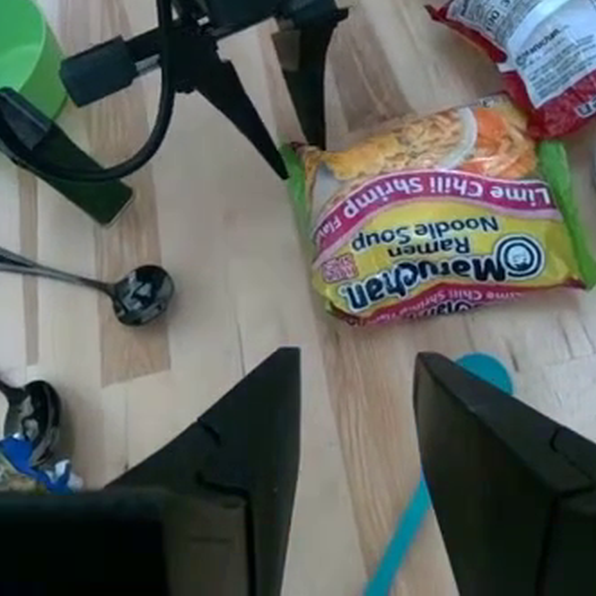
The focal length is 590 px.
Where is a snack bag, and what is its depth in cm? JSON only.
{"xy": [438, 210], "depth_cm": 27.7}
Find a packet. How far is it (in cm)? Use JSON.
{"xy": [550, 15], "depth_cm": 29.4}
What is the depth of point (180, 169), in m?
0.383
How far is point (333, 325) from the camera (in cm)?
31.8
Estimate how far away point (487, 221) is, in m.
0.274
